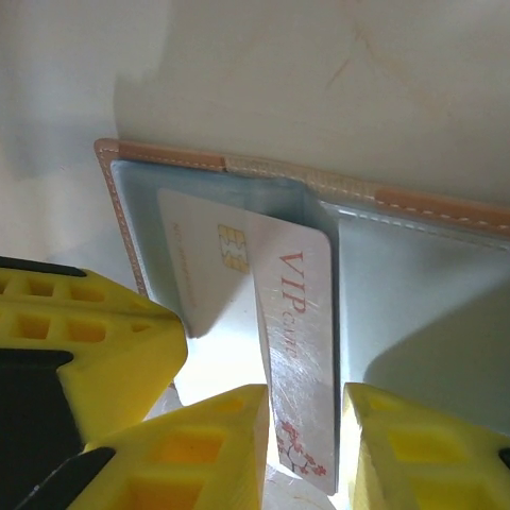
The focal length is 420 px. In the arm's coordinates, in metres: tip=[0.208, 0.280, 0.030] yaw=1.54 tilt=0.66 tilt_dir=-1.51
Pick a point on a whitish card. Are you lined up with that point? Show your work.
Whitish card: pixel (292, 351)
Going straight down, the gripper lands at: (329, 380)
Offset right in the image: about -0.011 m
Offset up in the image: about 0.004 m
Image right, in the arm's axes = (cos(yaw), sin(yaw)) = (cos(1.54), sin(1.54)) = (0.031, 1.000)
Image up, in the arm's axes = (-sin(yaw), cos(yaw)) = (-1.000, 0.031)
Move = offset right * image right + offset up * image up = -0.011 * (0.031, 1.000) + 0.004 * (-1.000, 0.031) = (-0.004, -0.011) m
Goal = tip + move = (0.208, 0.280) + (-0.004, -0.011) = (0.204, 0.269) m
Length of the move = sqrt((-0.004)^2 + (-0.011)^2) = 0.012 m
Lined up (within 0.02 m)? 0.012 < 0.02, so yes
